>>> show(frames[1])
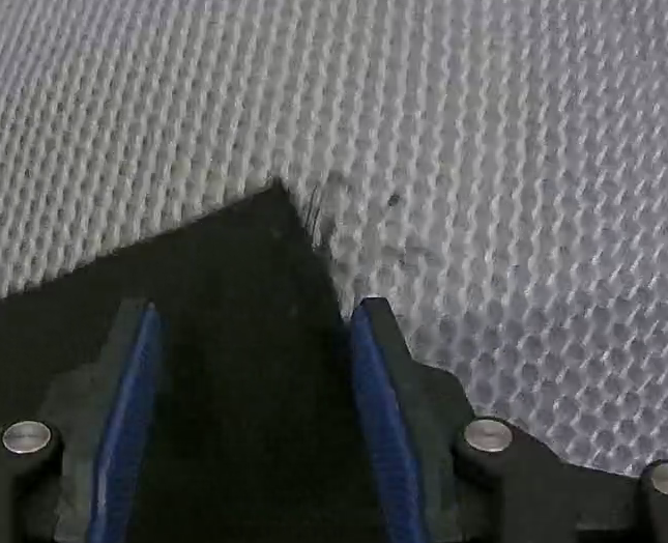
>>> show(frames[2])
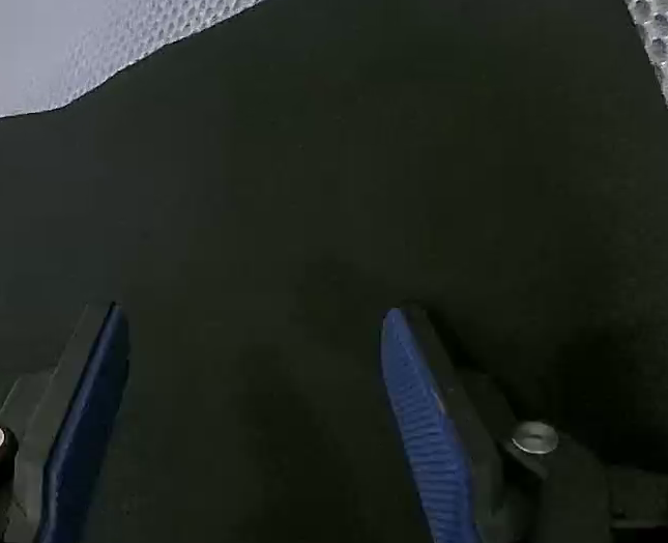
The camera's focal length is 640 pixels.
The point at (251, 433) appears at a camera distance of 6.1in.
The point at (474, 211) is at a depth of 5.2in.
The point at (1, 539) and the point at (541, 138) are 4.7in apart.
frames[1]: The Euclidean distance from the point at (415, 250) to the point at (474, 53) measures 2.1in.
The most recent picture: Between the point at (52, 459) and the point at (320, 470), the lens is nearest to the point at (52, 459).
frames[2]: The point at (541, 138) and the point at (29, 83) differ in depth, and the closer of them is the point at (541, 138).
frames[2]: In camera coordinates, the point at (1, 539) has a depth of 2.5in.
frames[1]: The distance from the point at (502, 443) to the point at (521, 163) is 3.1in.
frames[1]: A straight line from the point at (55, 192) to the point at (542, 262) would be 4.9in long.
